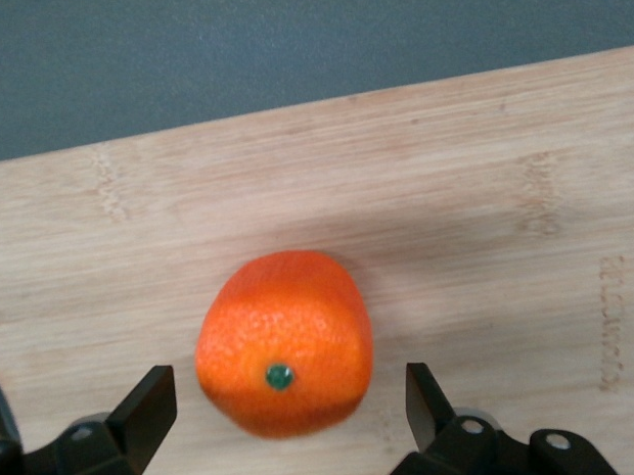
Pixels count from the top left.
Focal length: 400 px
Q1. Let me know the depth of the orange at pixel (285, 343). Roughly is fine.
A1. 0.13 metres.

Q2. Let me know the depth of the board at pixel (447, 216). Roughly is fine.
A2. 0.17 metres.

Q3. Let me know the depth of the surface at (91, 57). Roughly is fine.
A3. 0.17 metres.

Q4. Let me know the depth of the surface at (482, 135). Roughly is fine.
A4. 0.16 metres.

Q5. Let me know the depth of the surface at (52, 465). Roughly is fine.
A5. 0.10 metres.

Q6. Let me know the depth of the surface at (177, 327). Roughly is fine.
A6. 0.19 metres.

